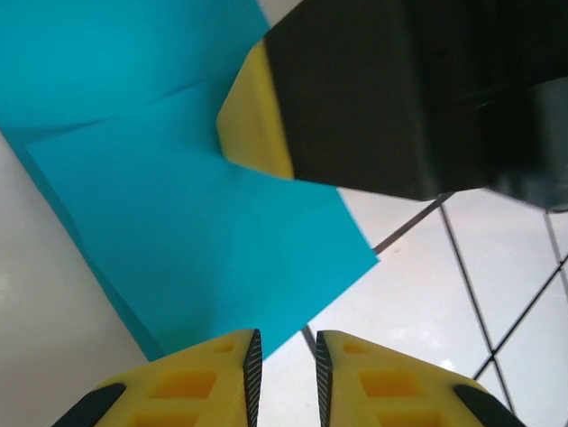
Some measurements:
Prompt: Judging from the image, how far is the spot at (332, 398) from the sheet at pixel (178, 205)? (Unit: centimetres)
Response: approx 7.6 cm

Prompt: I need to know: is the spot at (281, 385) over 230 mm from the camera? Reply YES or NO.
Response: NO.

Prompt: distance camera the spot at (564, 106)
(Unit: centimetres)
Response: About 6.1 cm.

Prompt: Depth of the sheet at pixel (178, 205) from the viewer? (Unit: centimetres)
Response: That's 11.7 cm.

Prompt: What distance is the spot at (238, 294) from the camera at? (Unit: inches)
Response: 5.0 in.

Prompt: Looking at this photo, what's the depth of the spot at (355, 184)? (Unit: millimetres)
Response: About 87 mm from the camera.

